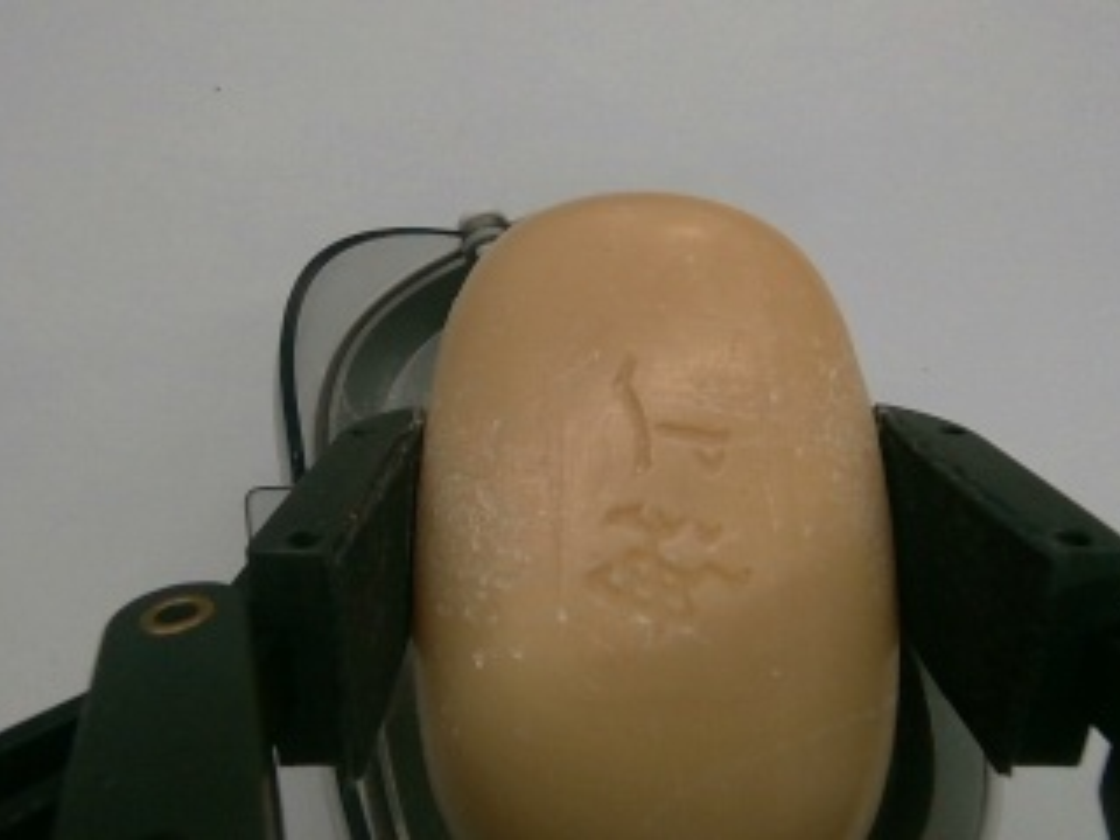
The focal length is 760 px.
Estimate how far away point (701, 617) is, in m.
0.072
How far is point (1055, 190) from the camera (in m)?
0.212
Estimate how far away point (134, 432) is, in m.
0.171
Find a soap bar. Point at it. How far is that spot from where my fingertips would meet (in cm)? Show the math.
Where the fingertips would meet: pixel (632, 470), depth ≈ 11.4 cm
Soap bar: pixel (656, 593), depth ≈ 7.3 cm
Ahead = object depth - fingertip depth = 7.3 - 11.4 = -4.1 cm
Right of the fingertips ≈ -0.1 cm
Down from the fingertips ≈ 0.9 cm
Straight-line distance = √(ahead² + right² + down²) = √((-4.1)² + (-0.1)² + 0.9²) = 4.2 cm
